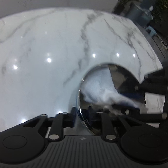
How far off is pixel 22,125 from whoever took this picture, in centimetres?
Its depth is about 6.7 centimeters.
camera to pixel 46,68 distance pls
Use centimetres.
19.2 centimeters or so.
How far does the blurred pale blue stool near 151,30 lie from the point of view of this shot, in centimetres?
It's about 139.2 centimeters away.
i need the depth for pixel 143,27
Use centimetres.
It's roughly 151.7 centimeters from the lens.
